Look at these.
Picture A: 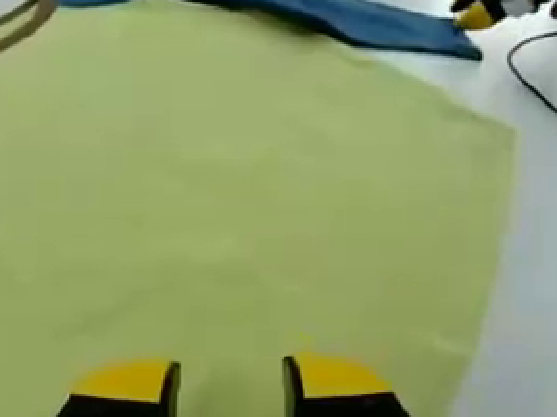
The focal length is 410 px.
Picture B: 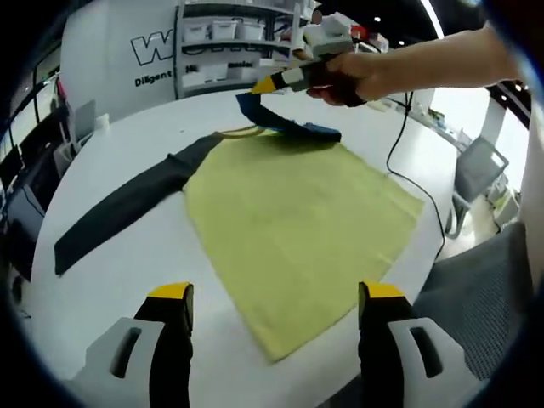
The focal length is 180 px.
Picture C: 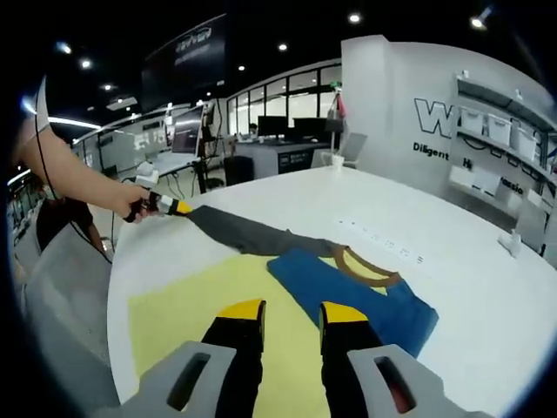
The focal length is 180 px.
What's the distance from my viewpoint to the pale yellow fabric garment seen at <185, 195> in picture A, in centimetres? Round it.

20 cm.

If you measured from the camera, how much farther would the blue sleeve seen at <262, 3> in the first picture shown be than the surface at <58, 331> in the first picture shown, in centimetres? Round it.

The gap is 17 cm.

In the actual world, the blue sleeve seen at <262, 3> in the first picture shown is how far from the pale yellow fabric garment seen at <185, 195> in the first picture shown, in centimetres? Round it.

The distance is about 21 cm.

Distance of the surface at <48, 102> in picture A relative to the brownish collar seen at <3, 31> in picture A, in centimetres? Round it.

About 13 cm, straight-line.

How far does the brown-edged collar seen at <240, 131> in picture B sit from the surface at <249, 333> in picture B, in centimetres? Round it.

Approximately 42 cm.

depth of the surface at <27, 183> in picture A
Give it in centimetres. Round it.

19 cm or so.

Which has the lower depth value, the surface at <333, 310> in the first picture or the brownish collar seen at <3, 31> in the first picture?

The surface at <333, 310> in the first picture is closer.

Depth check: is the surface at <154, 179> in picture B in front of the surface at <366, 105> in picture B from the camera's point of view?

Yes.

